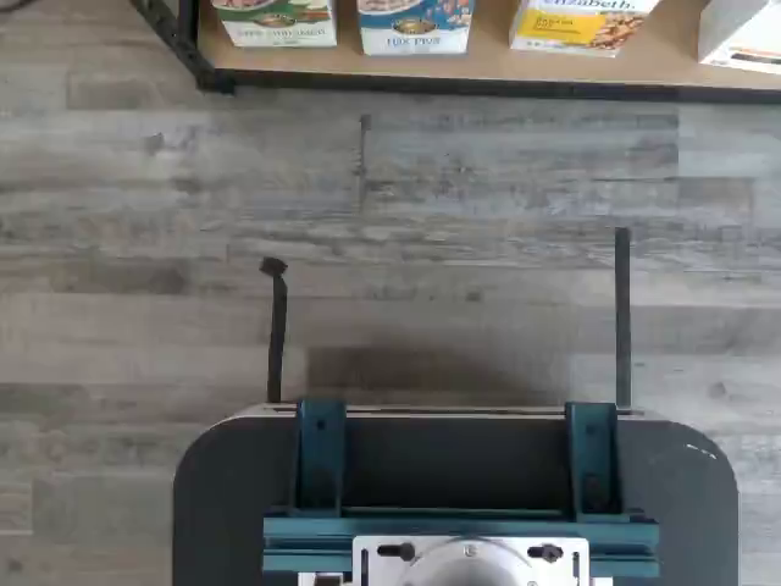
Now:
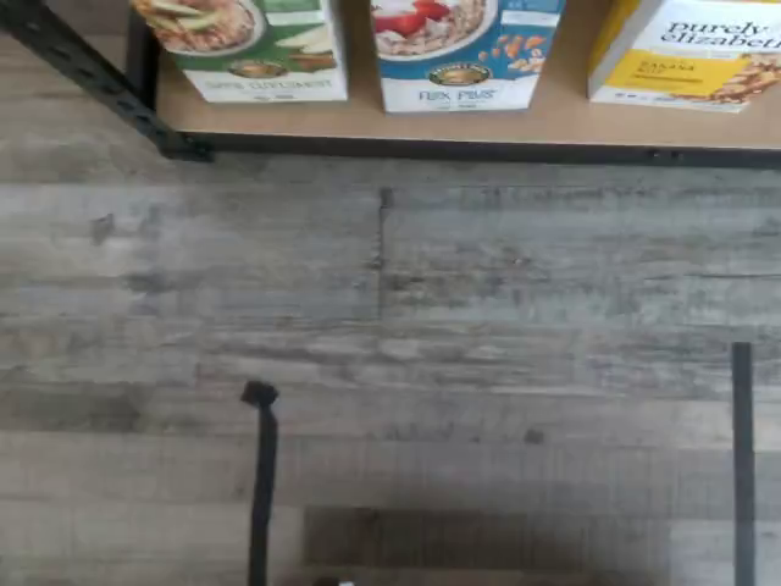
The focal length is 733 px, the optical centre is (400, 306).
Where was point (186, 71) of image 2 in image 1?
[224, 22]
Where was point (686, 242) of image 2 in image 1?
[584, 154]
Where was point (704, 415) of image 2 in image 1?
[595, 280]
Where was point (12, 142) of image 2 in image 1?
[85, 79]
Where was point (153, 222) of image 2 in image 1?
[192, 140]
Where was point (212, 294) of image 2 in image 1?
[237, 193]
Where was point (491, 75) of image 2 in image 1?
[436, 26]
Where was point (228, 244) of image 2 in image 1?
[249, 156]
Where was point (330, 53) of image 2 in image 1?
[325, 8]
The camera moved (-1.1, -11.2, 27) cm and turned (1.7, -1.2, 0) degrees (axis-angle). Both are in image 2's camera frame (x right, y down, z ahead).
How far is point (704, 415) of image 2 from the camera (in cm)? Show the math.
Match in image 1: (595, 280)
Lens distortion: small
With the camera's turn undone = (595, 280) rotated by (-1.7, 1.2, 0) degrees = (611, 302)
Parallax in y = 302 - 415 = -113 px
Pixels from centre = 302 - 306 = -4 px
Depth = (focal length * move down - pixels from centre * move ahead) / parallax = (733 * (-11.2) - (-4) * 27) / (-113) = (-8209.6 - (-108)) / (-113) = -8101.6 / (-113) = 71.7 cm
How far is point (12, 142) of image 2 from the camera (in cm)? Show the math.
Match in image 1: (85, 79)
Lens distortion: small
With the camera's turn undone = (85, 79) rotated by (-1.7, 1.2, 0) degrees = (106, 104)
Parallax in x = 106 - 12 = 94 px
Pixels from centre = 106 - 400 = -294 px
Depth = (focal length * move right - pixels from centre * move ahead) / parallax = (733 * (-1.1) - (-294) * 27) / 94 = (-806.3 - (-7938)) / 94 = 7131.7 / 94 = 75.9 cm
